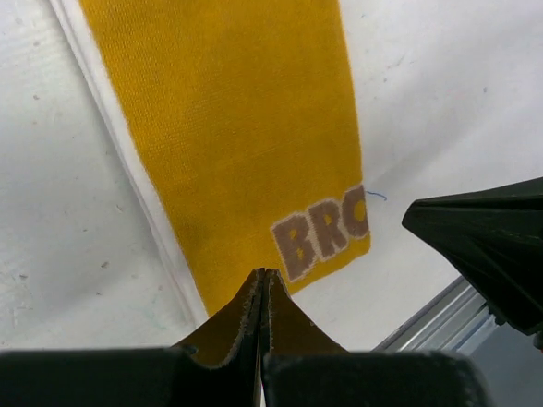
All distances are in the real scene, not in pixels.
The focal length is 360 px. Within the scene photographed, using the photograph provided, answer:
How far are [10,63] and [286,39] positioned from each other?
0.403ft

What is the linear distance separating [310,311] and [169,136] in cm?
15.6

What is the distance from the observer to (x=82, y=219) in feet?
0.558

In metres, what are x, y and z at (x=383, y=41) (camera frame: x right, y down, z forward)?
(0.071, -0.103, 0.227)

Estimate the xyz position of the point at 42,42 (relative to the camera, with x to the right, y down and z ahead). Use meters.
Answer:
(-0.092, -0.064, 0.148)

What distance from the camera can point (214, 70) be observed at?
0.176 m

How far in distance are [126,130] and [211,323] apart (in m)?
0.115

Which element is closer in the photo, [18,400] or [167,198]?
[18,400]

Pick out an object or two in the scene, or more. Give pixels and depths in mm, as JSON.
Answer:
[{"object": "mustard towel", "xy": [235, 127], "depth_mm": 187}]

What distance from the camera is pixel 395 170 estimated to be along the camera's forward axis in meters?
0.261

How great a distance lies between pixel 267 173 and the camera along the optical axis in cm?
19.8

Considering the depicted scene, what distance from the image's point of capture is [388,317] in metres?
0.301

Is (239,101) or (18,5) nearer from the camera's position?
(18,5)

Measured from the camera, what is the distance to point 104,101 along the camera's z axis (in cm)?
16.3

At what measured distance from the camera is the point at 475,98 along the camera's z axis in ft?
0.933

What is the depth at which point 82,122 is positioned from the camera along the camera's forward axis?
16.1 centimetres

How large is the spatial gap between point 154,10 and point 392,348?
308 mm

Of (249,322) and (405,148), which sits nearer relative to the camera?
(249,322)
